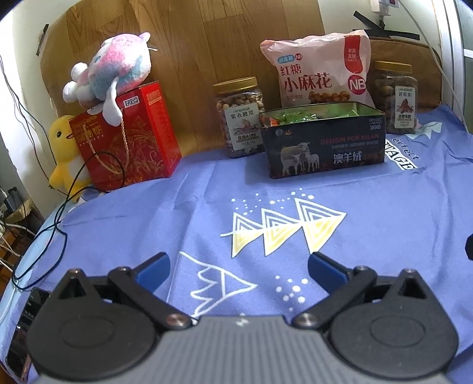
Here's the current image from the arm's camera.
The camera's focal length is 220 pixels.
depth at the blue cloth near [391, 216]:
21.4 cm
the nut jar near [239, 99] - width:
7.7 cm
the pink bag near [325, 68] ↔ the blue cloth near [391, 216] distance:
30.8 cm
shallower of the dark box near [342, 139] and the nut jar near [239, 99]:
The dark box
